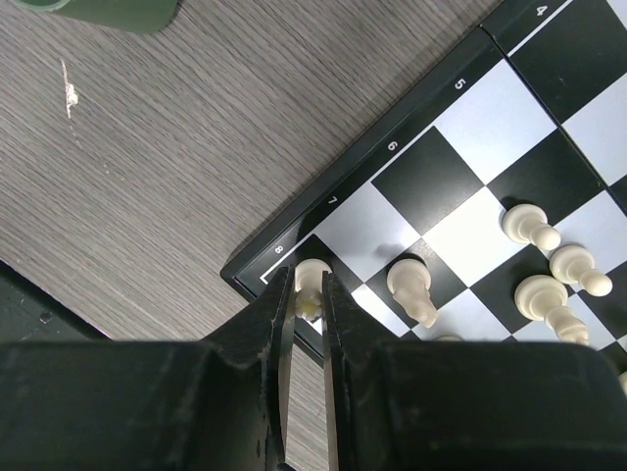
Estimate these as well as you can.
Q: How do the spot at pixel <231, 74> and the spot at pixel <524, 33> compare, which is closer to the camera?
[A] the spot at pixel <524, 33>
[B] the spot at pixel <231, 74>
A: A
Q: How do the spot at pixel <310, 20> and the spot at pixel <184, 198> compare, which is closer to the camera?
[A] the spot at pixel <184, 198>
[B] the spot at pixel <310, 20>
A: B
Q: How do the spot at pixel <14, 218> and the spot at pixel <376, 223> compare, which is closer to the camera?
[A] the spot at pixel <376, 223>
[B] the spot at pixel <14, 218>
A: A
Q: The spot at pixel <152, 173> is how far from the camera?
[A] 175 mm
[B] 39 mm
[C] 106 mm
[D] 64 mm
A: A
